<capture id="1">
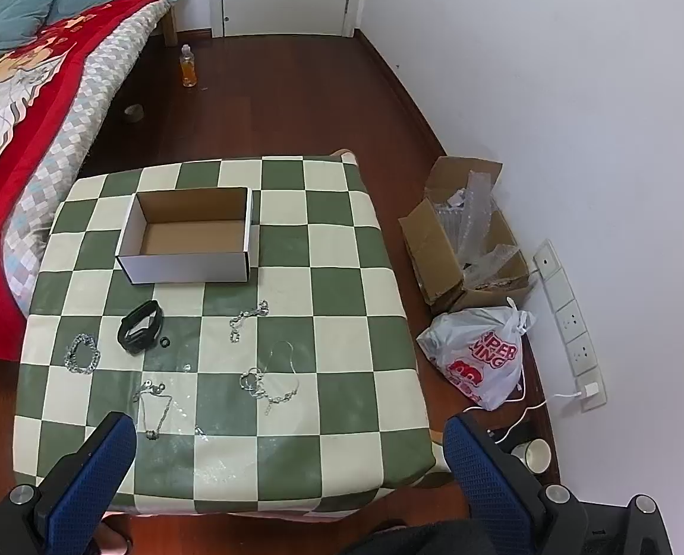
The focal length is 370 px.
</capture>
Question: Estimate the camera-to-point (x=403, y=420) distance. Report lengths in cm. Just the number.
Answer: 43.2

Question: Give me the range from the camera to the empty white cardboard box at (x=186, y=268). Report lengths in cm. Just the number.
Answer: 45.3

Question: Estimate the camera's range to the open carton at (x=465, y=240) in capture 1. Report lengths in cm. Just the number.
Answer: 105.2

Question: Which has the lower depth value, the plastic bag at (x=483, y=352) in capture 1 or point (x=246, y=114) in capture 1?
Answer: plastic bag at (x=483, y=352) in capture 1

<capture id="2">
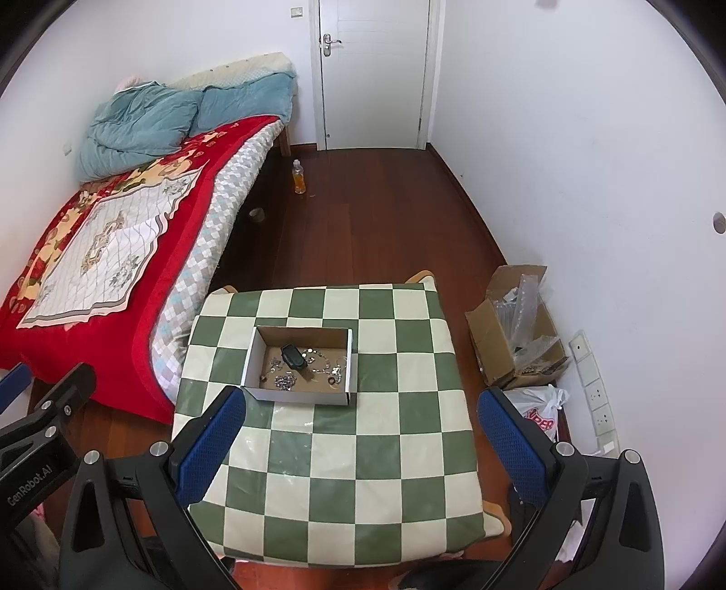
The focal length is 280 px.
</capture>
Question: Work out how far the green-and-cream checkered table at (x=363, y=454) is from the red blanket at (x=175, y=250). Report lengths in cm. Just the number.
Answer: 70.7

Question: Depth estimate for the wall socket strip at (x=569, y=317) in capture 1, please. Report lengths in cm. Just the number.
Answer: 79.6

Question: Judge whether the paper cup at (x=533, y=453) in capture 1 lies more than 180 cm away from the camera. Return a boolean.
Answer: False

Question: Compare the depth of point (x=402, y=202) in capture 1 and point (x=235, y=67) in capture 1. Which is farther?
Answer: point (x=235, y=67) in capture 1

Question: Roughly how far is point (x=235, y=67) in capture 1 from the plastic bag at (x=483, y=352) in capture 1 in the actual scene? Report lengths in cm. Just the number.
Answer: 180.4

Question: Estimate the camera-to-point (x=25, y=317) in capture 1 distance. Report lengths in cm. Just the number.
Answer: 48.4

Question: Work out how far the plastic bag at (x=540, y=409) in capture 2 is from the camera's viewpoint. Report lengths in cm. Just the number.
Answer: 64.1

